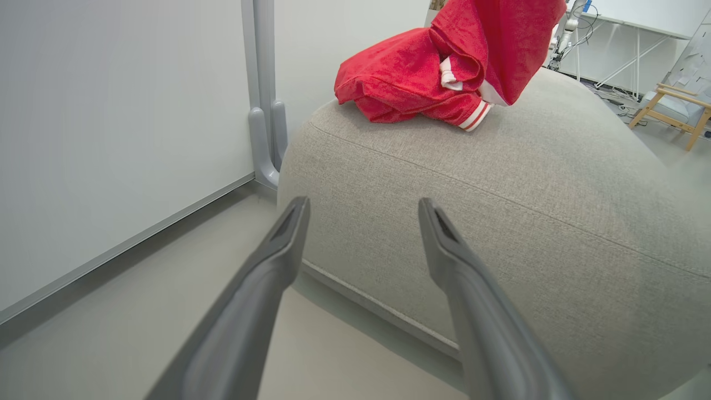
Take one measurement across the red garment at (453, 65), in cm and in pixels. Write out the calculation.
Actual size ≈ 24.3 cm
Edge pixels: (341, 65), (541, 65)
Size in pixels = 541 − 341 = 200 px
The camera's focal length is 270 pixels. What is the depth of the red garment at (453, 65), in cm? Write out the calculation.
Distance from the camera = focal length × actual size ÷ size in pixels = 270 × 24.3 ÷ 200 = 32.8 cm
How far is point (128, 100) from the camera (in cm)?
38.4
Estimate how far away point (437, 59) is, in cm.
32.3
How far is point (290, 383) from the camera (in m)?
0.391
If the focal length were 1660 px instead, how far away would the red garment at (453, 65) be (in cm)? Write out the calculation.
Distance from the camera = focal length × actual size ÷ size in pixels = 1660 × 24.3 ÷ 200 = 201.7 cm
